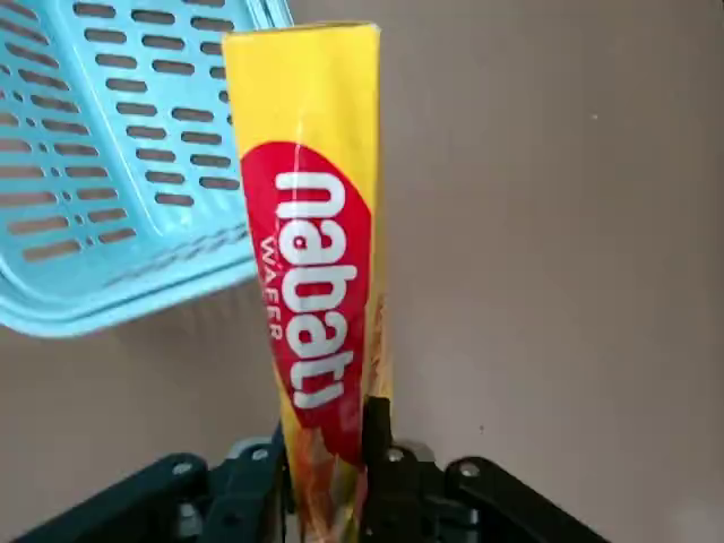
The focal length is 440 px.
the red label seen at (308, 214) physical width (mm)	21
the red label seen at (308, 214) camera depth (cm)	8.2
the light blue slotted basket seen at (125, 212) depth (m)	0.401
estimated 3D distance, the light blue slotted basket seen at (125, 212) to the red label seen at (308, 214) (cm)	38.5
